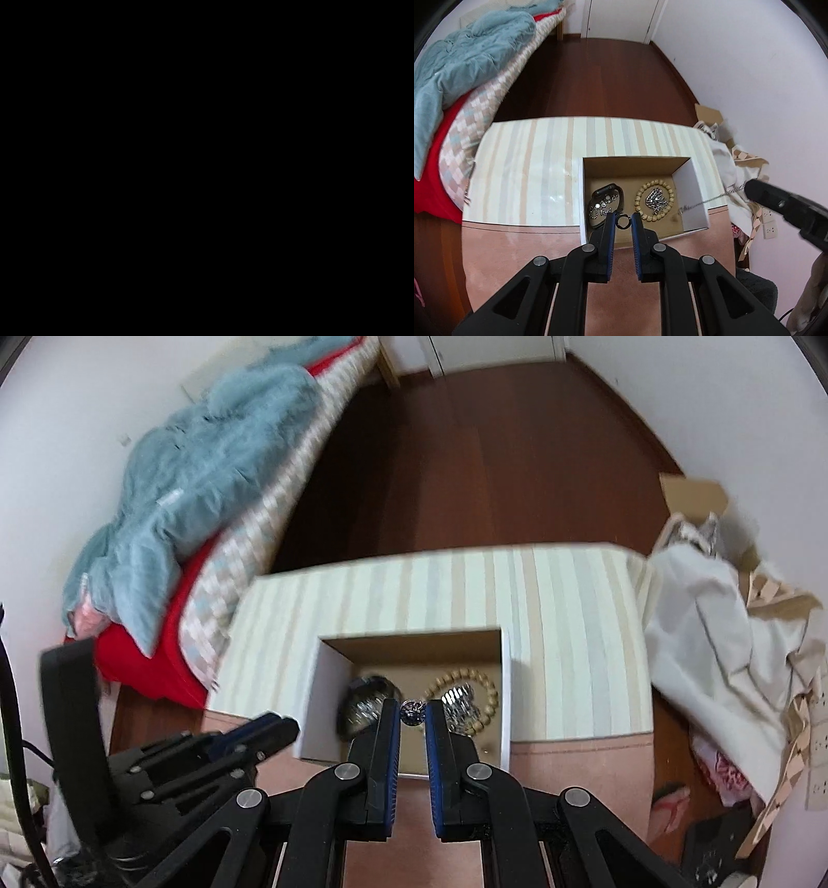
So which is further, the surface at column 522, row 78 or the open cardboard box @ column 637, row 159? The surface at column 522, row 78
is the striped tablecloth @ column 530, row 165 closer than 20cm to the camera No
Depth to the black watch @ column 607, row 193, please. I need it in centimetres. 24.0cm
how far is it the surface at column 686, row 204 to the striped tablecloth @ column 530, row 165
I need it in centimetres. 29.0cm
